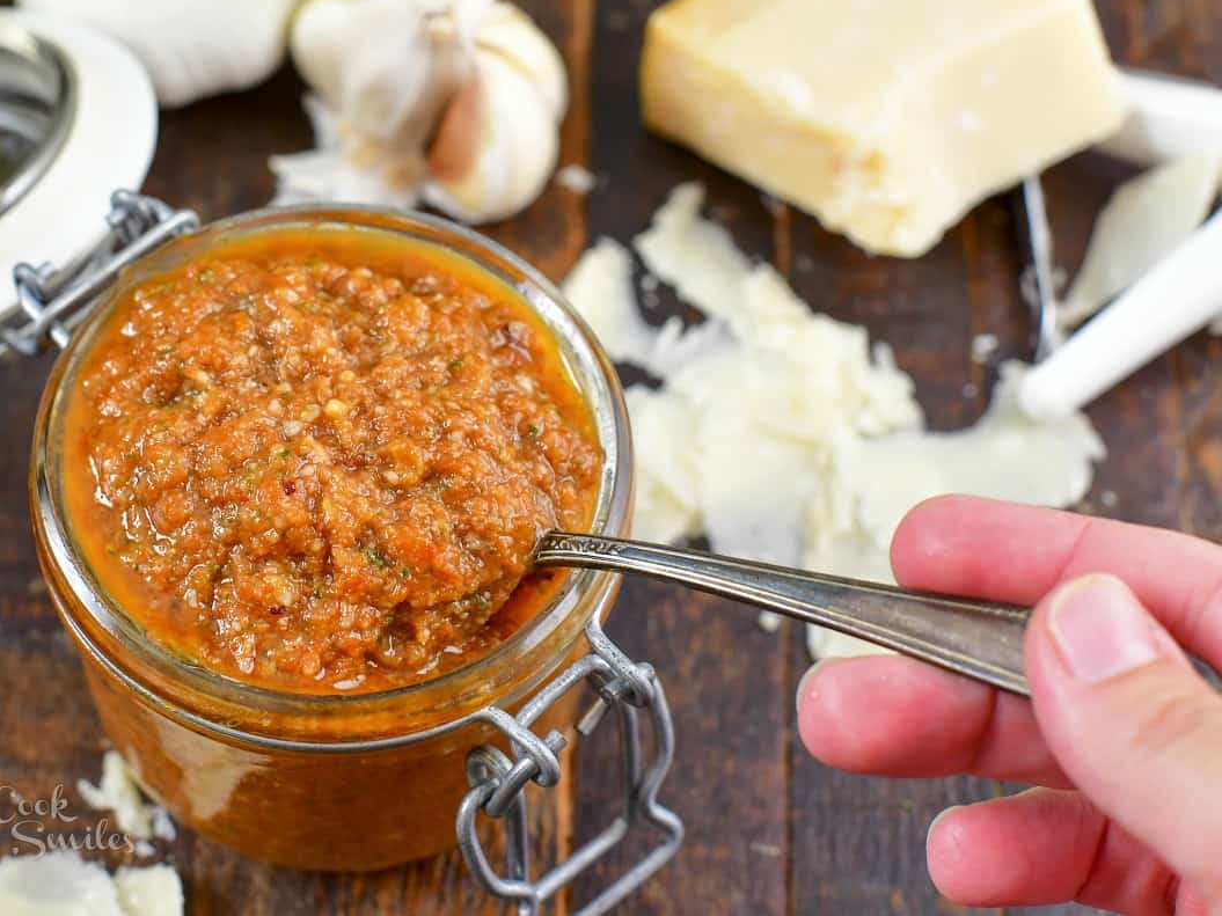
Question: How far away does the shredded cheese pile seen at 794,417 sit from the point where this was shot, in inches?
Answer: around 17.5 inches

Question: How far away does the metal wire clamp seen at 543,770 sit from the point where this was shot, in inches?
Answer: around 12.5 inches

Question: How far away does the garlic clove seen at 492,145 sit from the point where this was shot, in inches?
Answer: around 17.7 inches

